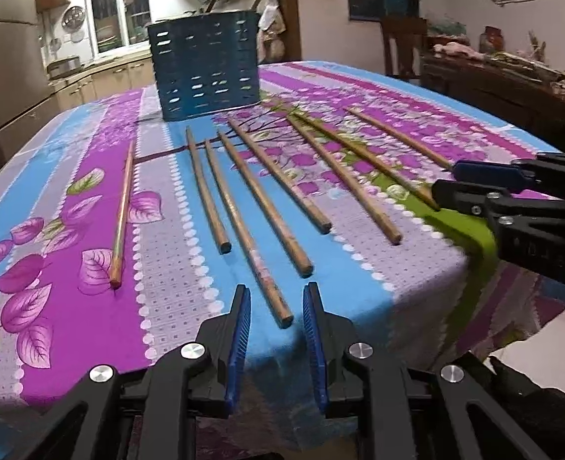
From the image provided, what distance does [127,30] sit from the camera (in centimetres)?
262.2

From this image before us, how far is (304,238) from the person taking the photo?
0.18 metres

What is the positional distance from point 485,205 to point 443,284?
0.158ft

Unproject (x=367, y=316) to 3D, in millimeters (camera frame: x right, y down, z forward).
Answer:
(40, 40, 135)

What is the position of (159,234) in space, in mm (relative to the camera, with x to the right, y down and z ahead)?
(-80, 4, 189)

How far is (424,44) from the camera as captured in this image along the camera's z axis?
1.73 metres

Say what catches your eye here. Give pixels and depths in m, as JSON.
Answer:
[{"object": "blue perforated utensil holder", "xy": [204, 67], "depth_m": 0.355}, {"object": "cluttered side table", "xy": [504, 72], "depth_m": 0.771}, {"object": "floral tablecloth", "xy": [68, 182], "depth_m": 0.266}]

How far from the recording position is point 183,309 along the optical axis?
14.1 cm

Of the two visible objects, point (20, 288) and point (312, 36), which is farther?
point (312, 36)

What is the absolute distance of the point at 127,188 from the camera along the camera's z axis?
23.5 centimetres

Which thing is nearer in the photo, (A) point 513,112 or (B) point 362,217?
(B) point 362,217

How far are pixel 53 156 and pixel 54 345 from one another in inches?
13.73

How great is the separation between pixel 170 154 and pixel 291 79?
0.39 meters

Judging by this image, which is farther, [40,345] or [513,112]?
[513,112]

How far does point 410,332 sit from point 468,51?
4.666 feet

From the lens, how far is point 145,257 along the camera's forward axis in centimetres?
17.1

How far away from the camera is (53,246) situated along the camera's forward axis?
181mm

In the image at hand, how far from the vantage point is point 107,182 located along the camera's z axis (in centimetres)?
25.5
